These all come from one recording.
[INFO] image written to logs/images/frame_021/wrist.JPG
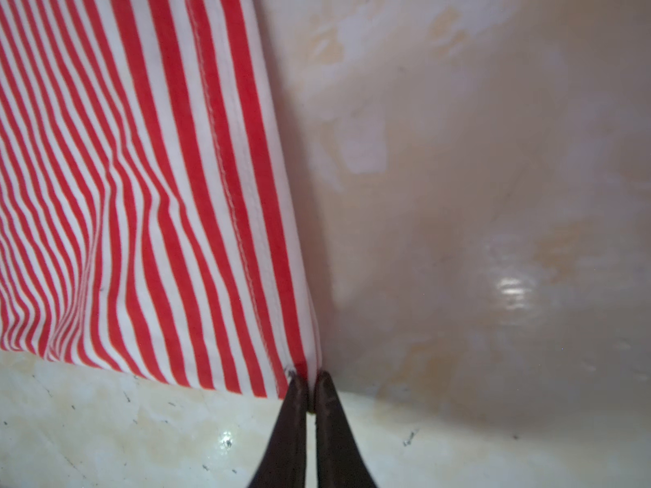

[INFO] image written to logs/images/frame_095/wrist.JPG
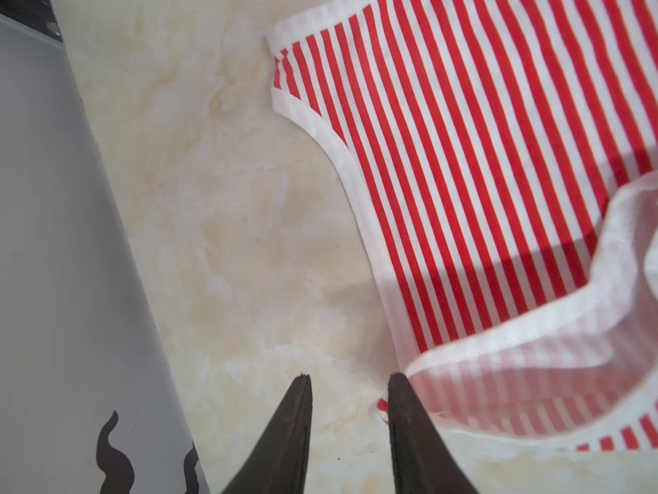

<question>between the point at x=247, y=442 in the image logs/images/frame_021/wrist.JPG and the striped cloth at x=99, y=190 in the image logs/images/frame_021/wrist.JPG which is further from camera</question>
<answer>Farther: the point at x=247, y=442 in the image logs/images/frame_021/wrist.JPG</answer>
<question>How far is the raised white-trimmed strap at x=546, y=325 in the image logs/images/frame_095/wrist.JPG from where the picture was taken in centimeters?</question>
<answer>The depth is 13.3 cm.</answer>
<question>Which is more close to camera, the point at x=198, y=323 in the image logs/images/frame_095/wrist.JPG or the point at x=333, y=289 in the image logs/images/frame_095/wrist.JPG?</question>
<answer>Should be the point at x=333, y=289 in the image logs/images/frame_095/wrist.JPG.</answer>
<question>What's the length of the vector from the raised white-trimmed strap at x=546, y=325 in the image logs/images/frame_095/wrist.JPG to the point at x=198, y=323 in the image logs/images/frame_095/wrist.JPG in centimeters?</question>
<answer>About 23.2 cm apart.</answer>
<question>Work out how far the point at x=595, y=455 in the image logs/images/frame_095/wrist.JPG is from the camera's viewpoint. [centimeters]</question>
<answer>It's roughly 13.3 cm from the lens.</answer>
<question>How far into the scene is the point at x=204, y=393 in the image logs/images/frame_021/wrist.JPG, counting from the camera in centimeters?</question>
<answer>Its depth is about 12.1 cm.</answer>
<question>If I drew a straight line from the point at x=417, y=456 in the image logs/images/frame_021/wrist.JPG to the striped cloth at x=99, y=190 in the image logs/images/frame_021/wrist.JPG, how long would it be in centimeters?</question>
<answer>~14.8 cm</answer>
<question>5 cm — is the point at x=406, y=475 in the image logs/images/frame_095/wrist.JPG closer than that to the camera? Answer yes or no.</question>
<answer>no</answer>
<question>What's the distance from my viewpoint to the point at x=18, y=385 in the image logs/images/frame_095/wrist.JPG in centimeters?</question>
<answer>21.3 cm or so.</answer>
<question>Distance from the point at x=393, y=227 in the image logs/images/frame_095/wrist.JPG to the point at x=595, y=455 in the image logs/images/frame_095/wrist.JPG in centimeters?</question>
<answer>Somewhere around 14.7 cm.</answer>
